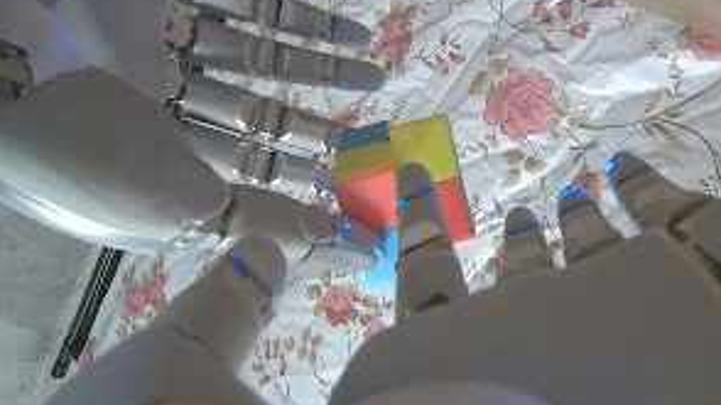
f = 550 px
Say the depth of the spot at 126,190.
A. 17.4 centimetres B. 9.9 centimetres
A
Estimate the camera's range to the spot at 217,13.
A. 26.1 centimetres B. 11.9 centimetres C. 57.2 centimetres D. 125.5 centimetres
A
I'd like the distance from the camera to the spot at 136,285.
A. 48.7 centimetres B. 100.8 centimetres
B
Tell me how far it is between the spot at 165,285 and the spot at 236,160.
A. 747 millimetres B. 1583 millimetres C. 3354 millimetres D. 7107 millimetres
A
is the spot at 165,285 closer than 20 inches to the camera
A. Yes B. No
B
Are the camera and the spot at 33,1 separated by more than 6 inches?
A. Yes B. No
A
